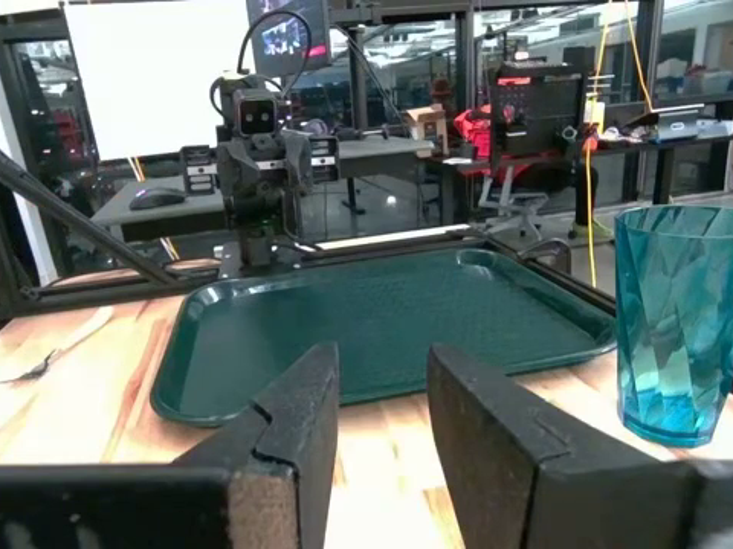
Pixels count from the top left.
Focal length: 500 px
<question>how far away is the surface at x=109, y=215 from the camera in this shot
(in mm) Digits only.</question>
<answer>1250</answer>
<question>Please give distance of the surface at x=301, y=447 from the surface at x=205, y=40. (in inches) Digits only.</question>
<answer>117.9</answer>
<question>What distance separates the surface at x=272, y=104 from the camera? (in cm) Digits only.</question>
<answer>58.3</answer>
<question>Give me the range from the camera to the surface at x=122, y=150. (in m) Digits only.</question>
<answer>2.756</answer>
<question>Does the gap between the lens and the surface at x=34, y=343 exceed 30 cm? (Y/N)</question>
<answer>Y</answer>
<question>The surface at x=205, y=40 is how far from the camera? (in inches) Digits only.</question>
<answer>103.3</answer>
